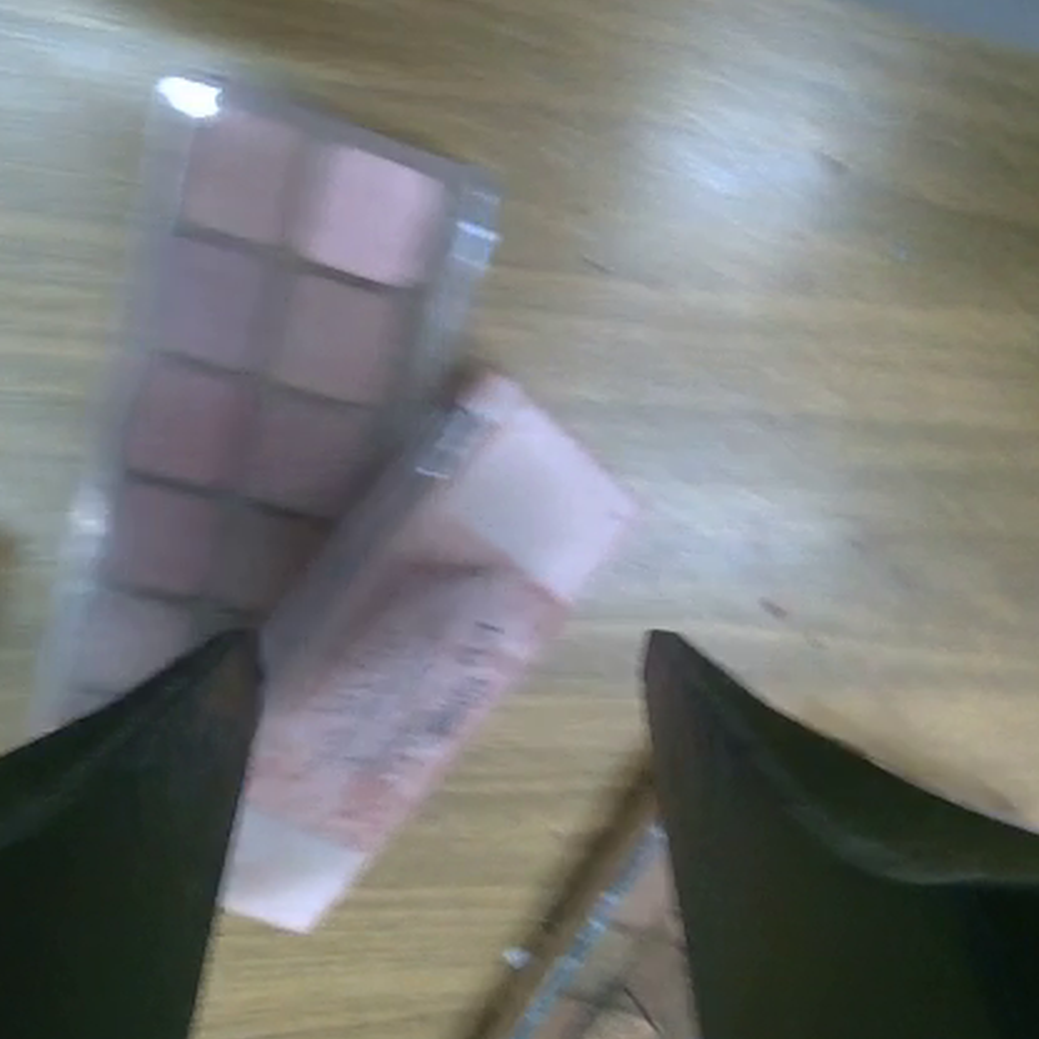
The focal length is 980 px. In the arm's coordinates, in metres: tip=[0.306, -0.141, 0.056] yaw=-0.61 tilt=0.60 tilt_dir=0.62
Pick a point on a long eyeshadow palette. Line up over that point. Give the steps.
Long eyeshadow palette: at (315, 253)
Going straight down, the gripper lands at: (428, 603)
Error right in the picture ≈ -0.015 m
Error up in the picture ≈ 0.057 m
Picture right, in the arm's axes = (cos(yaw), sin(yaw)) = (cos(-0.61), sin(-0.61)) = (0.820, -0.573)
Picture up, in the arm's axes = (-sin(yaw), cos(yaw)) = (0.573, 0.820)
Move = error right × picture right + error up × picture up = -0.015 × (0.820, -0.573) + 0.057 × (0.573, 0.820) = (0.020, 0.055) m
Goal = tip + move = (0.306, -0.141) + (0.020, 0.055) = (0.326, -0.086) m
Distance to move = √(0.020² + 0.055²) = 0.059 m
Lined up to begin with (within 0.02 m)? 0.059 ≥ 0.02, so no
